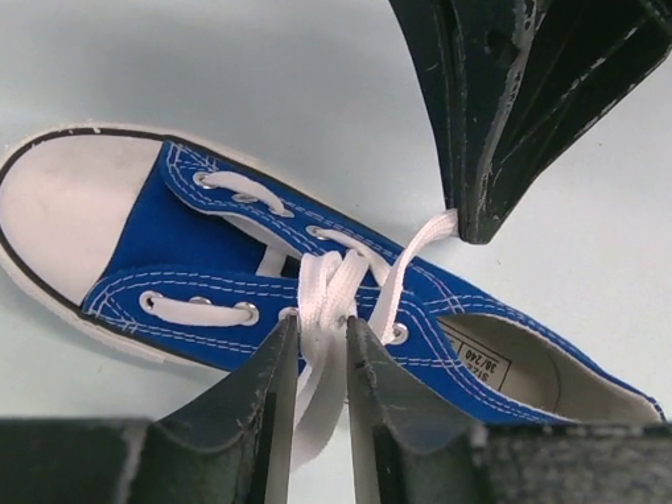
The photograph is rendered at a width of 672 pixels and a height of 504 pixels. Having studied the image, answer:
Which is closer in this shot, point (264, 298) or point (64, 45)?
point (264, 298)

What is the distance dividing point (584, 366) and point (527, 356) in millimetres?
44

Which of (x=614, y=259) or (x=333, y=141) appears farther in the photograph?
(x=614, y=259)

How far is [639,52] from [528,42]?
56 millimetres

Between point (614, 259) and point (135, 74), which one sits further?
point (614, 259)

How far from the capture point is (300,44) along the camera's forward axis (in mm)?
256

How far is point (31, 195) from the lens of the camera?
6.98 inches

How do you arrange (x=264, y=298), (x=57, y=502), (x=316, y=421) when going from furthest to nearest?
(x=264, y=298)
(x=316, y=421)
(x=57, y=502)

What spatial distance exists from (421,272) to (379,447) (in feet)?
0.398

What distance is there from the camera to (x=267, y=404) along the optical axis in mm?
87

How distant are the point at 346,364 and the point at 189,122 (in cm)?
14.5

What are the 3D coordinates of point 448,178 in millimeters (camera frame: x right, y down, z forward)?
(34, -22, 159)

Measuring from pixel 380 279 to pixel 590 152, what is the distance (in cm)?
18.1

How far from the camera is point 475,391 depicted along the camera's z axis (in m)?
0.179

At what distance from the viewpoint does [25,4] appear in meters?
0.230

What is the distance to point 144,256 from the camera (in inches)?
7.04

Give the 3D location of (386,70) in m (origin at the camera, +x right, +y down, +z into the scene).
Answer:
(0.025, -0.092, 0.265)

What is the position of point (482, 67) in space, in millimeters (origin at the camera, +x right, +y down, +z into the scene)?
(34, -42, 120)

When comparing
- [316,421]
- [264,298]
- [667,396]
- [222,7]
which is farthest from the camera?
[667,396]

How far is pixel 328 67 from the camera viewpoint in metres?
0.258

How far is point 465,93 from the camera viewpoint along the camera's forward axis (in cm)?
13.0

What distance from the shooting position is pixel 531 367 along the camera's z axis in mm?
231

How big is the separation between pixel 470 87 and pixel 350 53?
0.149 meters
